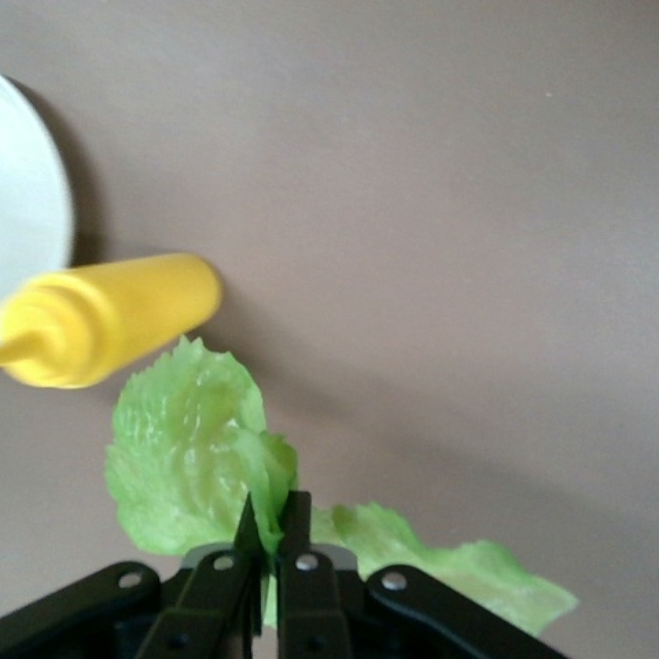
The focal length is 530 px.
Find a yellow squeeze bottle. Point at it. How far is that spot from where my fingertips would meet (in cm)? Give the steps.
Where the fingertips would meet: at (281, 525), depth ≈ 16.4 cm
Yellow squeeze bottle: at (85, 321), depth ≈ 20.2 cm
Forward = object depth - fingertip depth = 20.2 - 16.4 = 3.8 cm
Right of the fingertips ≈ -7.7 cm
Down from the fingertips ≈ -6.4 cm
Total distance = sqrt(forward^2 + right^2 + down^2) = sqrt(3.8^2 + (-7.7)^2 + (-6.4)^2) = 10.7 cm
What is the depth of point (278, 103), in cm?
29.9
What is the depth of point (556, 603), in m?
0.187
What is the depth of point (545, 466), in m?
0.317
